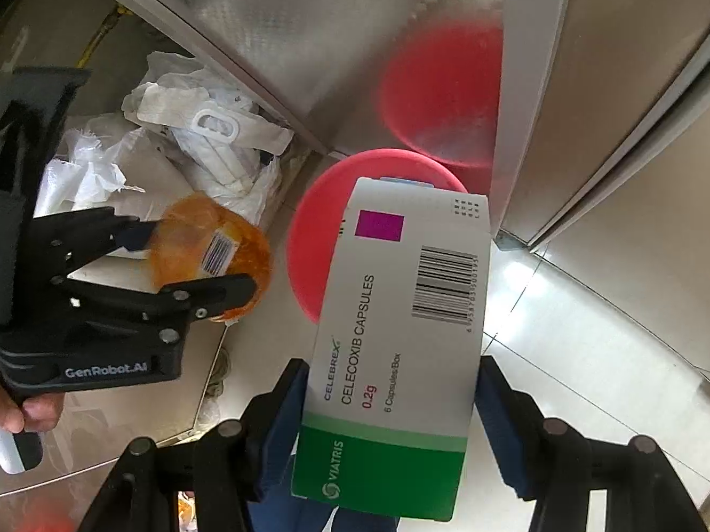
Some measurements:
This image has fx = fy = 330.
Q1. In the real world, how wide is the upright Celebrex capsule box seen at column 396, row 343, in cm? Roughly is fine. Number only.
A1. 5

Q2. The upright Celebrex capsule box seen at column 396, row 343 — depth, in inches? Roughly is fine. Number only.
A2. 4

